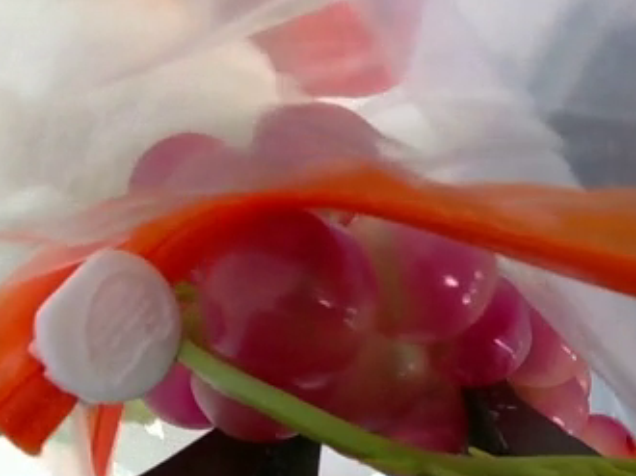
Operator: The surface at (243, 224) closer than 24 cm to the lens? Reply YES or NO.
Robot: YES.
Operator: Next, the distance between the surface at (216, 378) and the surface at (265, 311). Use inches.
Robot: Approx. 0.5 in.
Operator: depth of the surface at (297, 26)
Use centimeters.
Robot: Approx. 32.7 cm.
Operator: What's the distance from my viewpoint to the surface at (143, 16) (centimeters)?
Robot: Approx. 29.6 cm.
